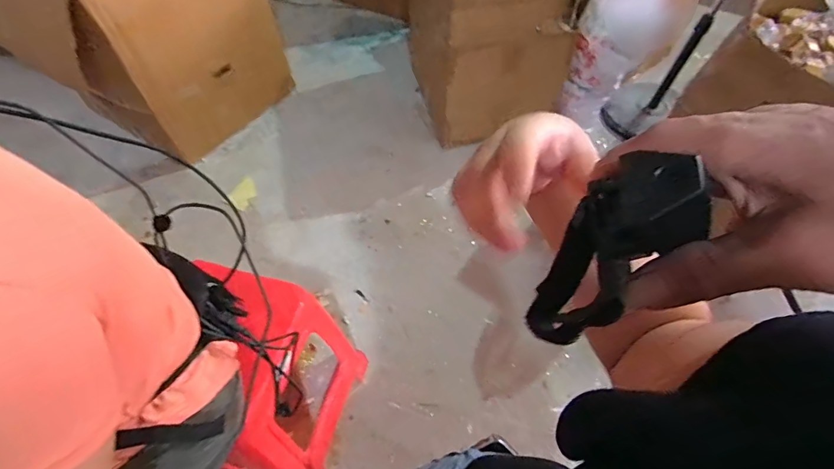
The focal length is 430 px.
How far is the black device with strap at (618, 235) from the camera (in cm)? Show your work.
Edge pixels: (525, 323), (701, 162)
Physical size ≈ 11.0 cm
Apparent size = sqrt((701 - 525)^2 + (323 - 162)^2) = 239 px
Depth = focal length * physical size / apparent size = 430 * 11.0 / 239 = 19.8 cm
